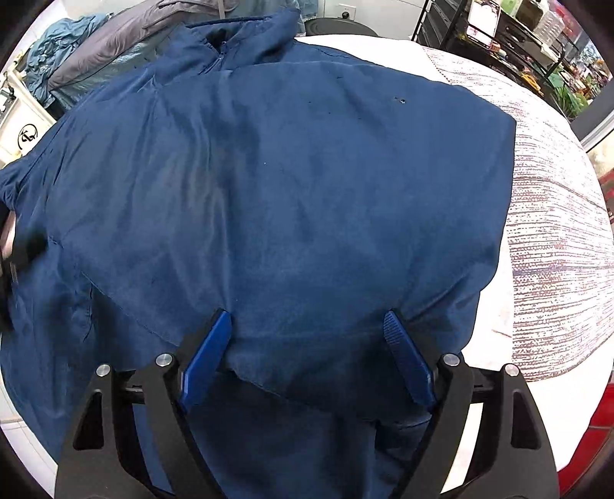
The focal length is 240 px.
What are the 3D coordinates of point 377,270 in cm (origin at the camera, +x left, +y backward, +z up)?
(-3.5, -11.5, -0.9)

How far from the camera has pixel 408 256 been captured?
11.5 cm

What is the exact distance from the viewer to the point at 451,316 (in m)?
0.105

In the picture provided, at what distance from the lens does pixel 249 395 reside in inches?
4.31

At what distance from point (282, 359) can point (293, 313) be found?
0.080ft

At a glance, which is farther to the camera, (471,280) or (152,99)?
(152,99)

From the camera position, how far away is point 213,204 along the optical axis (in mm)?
128

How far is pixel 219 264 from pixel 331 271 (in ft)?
0.196

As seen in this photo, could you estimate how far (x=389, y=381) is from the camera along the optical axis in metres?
0.102

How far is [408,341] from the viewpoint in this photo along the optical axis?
0.085 meters

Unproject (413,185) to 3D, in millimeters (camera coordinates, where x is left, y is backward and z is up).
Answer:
(-60, -121, 38)

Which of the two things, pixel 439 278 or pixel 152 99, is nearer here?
pixel 439 278

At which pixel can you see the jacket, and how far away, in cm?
(288, 184), 12.6 cm

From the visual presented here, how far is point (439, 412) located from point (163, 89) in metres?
0.302

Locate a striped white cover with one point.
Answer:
[557, 230]

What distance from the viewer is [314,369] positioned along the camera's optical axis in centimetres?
10.7

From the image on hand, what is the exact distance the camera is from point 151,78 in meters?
0.176
